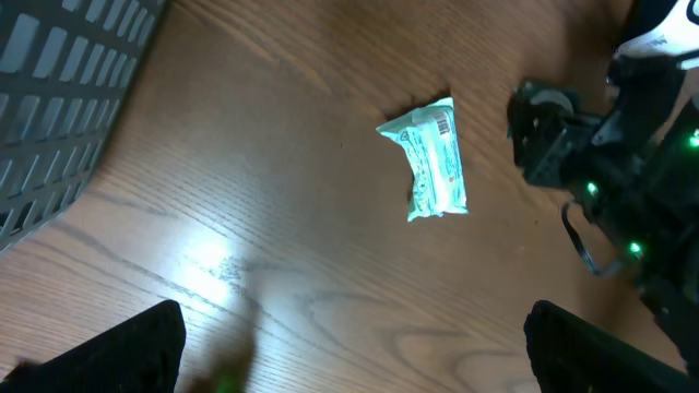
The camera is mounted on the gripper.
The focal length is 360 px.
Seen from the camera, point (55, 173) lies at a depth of 245 mm.
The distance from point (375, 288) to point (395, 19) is 293 mm.
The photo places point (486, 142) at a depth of 402 mm.
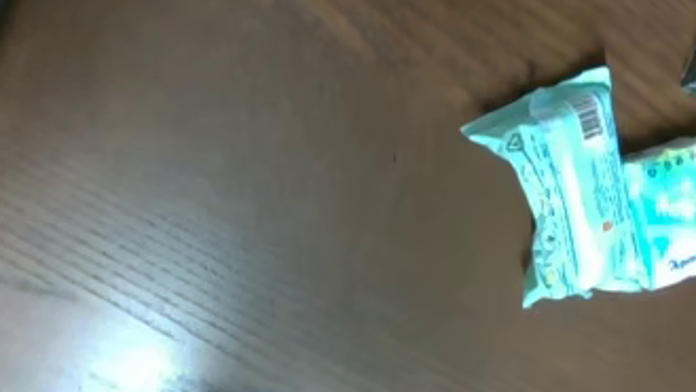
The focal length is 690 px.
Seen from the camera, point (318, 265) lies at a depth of 374 mm.
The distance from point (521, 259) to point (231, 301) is 162 mm.
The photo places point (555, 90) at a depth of 355 mm.
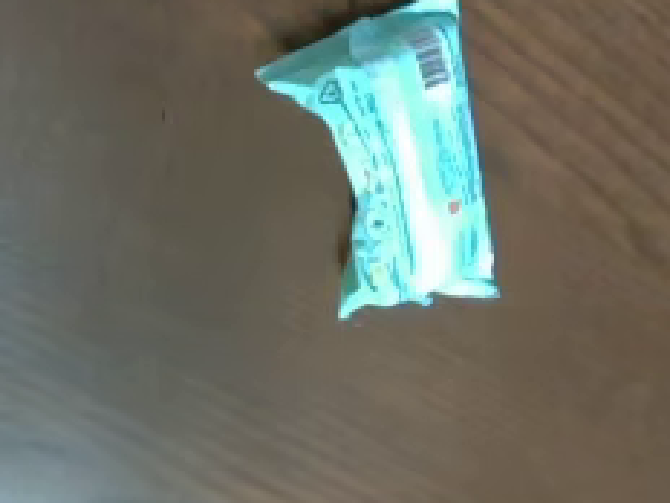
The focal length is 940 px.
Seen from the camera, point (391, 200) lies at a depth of 366 mm.
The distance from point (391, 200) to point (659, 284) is 161 mm.
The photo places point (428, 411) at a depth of 432 mm.
